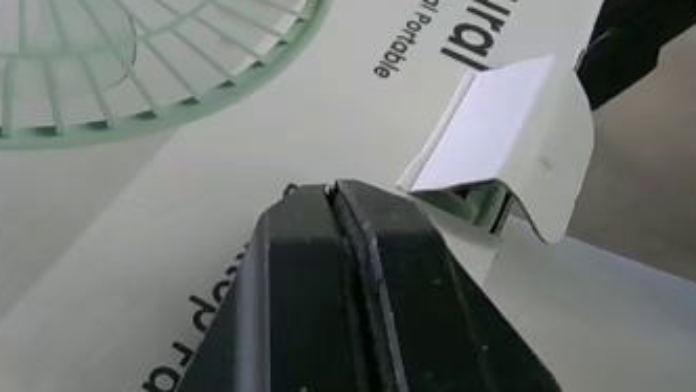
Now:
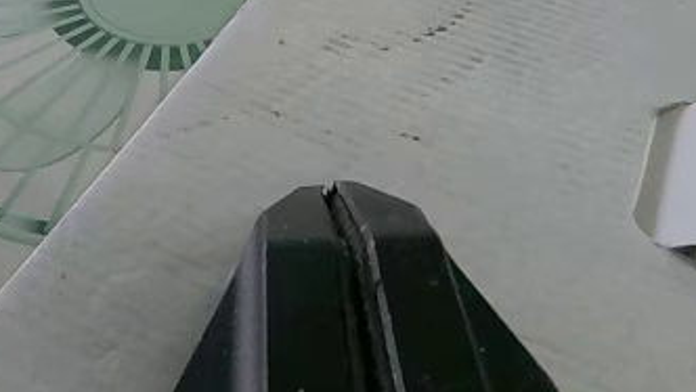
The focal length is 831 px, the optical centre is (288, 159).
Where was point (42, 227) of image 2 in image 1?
out of view
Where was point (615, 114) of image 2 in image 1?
[430, 71]
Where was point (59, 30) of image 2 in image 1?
out of view
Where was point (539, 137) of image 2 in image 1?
[352, 82]
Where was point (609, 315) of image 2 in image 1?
hidden
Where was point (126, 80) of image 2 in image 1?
out of view
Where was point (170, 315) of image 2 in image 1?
out of view
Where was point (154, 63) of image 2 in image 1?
out of view
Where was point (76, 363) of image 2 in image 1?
out of view
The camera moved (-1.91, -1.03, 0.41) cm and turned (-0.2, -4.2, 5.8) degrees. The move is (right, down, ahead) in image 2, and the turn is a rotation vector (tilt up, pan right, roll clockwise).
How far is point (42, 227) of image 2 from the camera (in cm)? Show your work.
Match in image 1: out of view, so can't triangulate
Estimated depth ≈ 10.5 cm
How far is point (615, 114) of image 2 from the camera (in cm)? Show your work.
Match in image 1: (430, 71)
Lens distortion: small
With the camera's turn undone = (430, 71) rotated by (0.2, 4.2, -5.8) degrees = (484, 49)
Disparity in x = 484 - 615 = -131 px
Pixels from centre = 484 - 288 = 196 px
Depth = (focal length · move right - pixels from centre · move ahead) / disparity = (831 · (-1.91) - 196 · 0.41) / (-131) = (-1587.21 - 80.36) / (-131) = -1667.57 / (-131) = 12.7 cm
